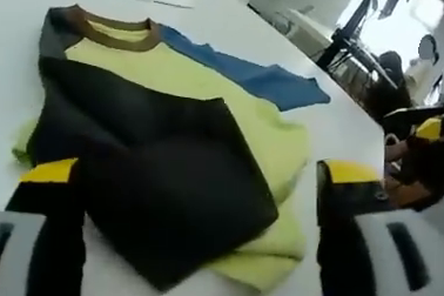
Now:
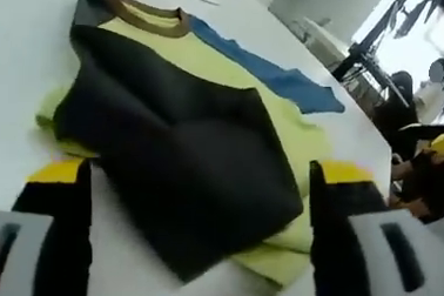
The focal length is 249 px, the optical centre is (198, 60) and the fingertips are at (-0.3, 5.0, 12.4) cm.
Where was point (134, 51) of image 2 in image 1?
[97, 78]
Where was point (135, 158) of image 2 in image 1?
[102, 183]
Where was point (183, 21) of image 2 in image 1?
[153, 32]
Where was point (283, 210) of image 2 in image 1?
[257, 218]
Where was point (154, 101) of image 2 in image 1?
[117, 127]
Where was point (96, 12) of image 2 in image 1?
[62, 37]
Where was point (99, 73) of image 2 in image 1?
[63, 105]
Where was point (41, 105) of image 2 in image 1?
[16, 137]
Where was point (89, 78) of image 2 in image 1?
[54, 110]
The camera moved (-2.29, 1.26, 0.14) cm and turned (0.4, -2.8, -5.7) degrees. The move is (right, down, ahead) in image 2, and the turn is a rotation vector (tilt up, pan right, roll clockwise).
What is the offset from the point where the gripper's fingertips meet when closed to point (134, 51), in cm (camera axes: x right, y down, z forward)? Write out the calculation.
Match in image 1: (97, 78)
Lens distortion: too large to triangulate
Depth ≈ 16.6 cm
Right of the camera = (x - centre x) · depth / focal length = (134 - 198) · 16.6 / 249 = -4.3 cm
Down from the camera = (y - centre y) · depth / focal length = (51 - 60) · 16.6 / 249 = -0.6 cm
From the fingertips = (right, down, depth) - fingertips = (-4.3, -0.6, 16.6) - (-0.3, 5.0, 12.4) = (-4.0, -5.6, 4.2) cm
Would closing now pinch that exact spot? no
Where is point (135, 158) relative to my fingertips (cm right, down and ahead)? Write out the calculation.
Match in image 1: (102, 183)
Lens distortion: too large to triangulate
Depth ≈ 12.1 cm
Right of the camera ≈ -3.3 cm
Down from the camera ≈ 5.2 cm
From the fingertips = (right, down, depth) - fingertips = (-3.3, 5.2, 12.1) - (-0.3, 5.0, 12.4) = (-3.0, 0.2, -0.3) cm
Would closing now pinch that exact spot? maybe
